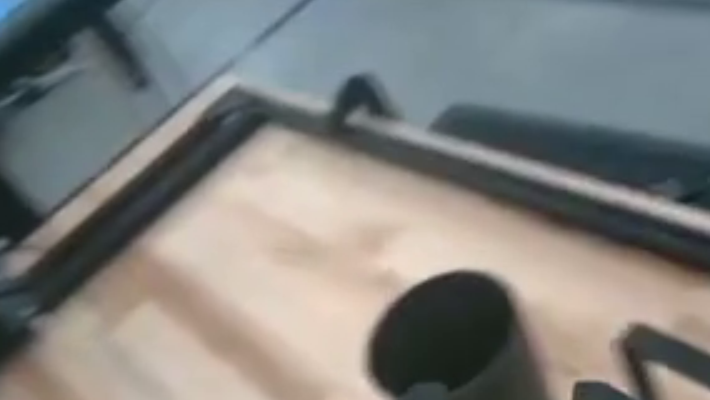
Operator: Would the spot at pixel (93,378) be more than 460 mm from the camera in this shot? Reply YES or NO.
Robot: YES.
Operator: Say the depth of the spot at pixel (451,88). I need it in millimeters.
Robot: Depth: 2526 mm.
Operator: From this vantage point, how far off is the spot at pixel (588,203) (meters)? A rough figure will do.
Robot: Depth: 0.56 m.
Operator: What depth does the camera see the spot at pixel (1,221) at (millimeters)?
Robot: Approximately 1149 mm.
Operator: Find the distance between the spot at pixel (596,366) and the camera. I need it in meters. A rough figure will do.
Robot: I'd estimate 0.47 m.
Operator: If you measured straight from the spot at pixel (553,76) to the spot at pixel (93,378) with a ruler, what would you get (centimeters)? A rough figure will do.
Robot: 186 cm
